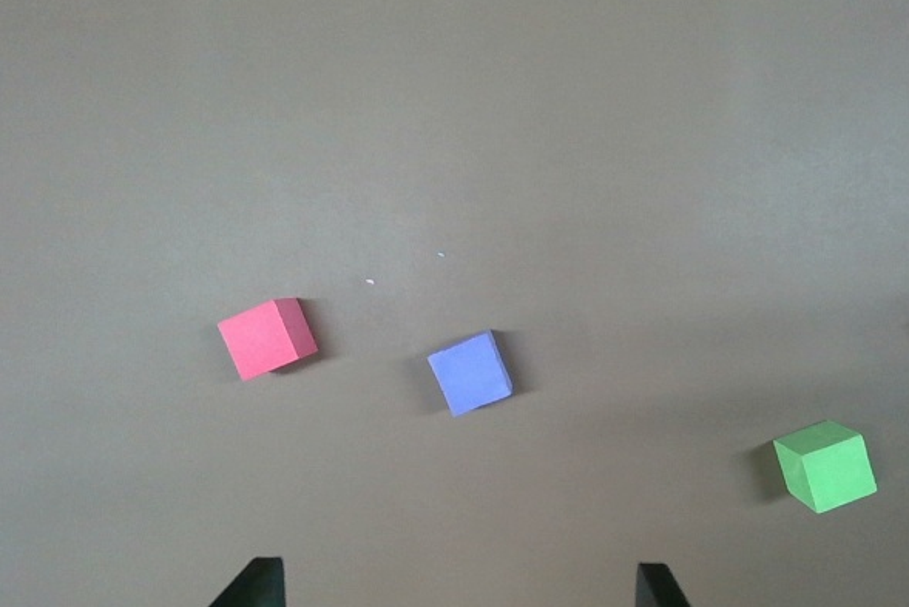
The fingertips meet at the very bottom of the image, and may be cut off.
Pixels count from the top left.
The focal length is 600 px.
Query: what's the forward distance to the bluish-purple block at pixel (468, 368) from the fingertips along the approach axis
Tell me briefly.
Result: Approx. 397 millimeters.
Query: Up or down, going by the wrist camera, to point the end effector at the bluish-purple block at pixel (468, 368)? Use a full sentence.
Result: Go up to aim at the bluish-purple block at pixel (468, 368).
